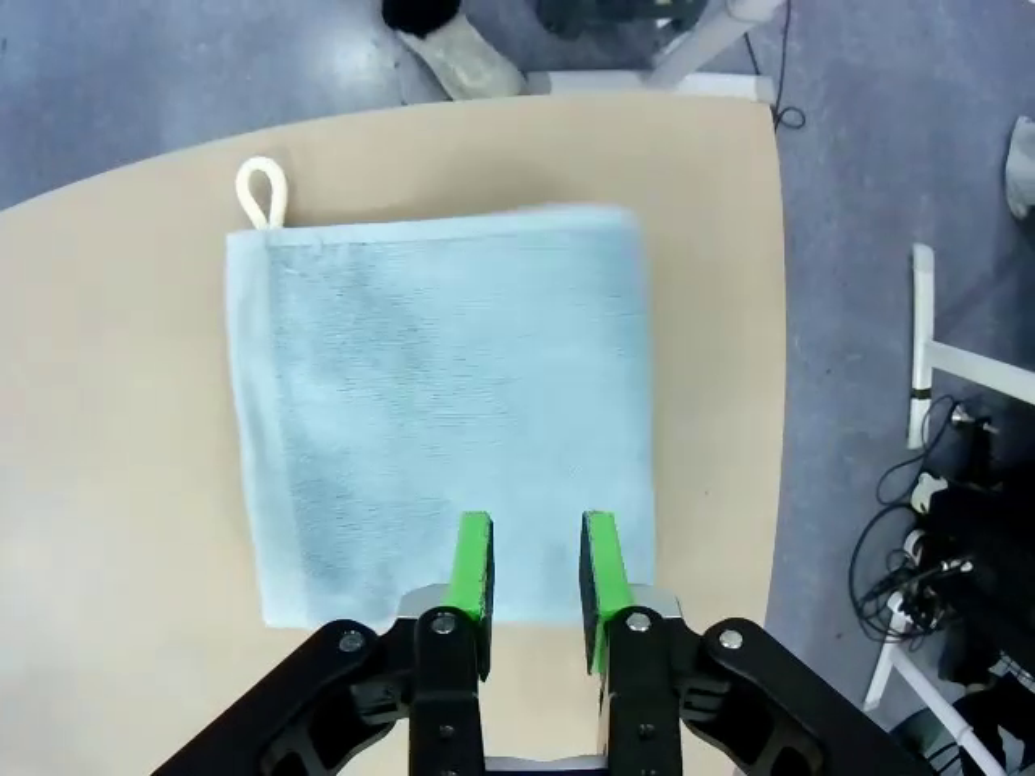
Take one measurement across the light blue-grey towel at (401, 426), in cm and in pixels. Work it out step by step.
Actual size ≈ 17.2 cm
Edge pixels: (241, 439), (651, 407)
Size in the image = √((651 - 241)² + (439 - 407)²) = 411 px
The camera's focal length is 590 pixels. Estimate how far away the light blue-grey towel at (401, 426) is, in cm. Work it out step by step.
Distance from the camera = focal length × actual size / size in the image = 590 × 17.2 / 411 = 24.7 cm
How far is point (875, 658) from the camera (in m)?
1.442
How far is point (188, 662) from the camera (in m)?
0.277
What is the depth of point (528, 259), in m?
0.219
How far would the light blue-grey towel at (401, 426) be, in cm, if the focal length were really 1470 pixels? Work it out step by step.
Distance from the camera = focal length × actual size / size in the image = 1470 × 17.2 / 411 = 61.5 cm
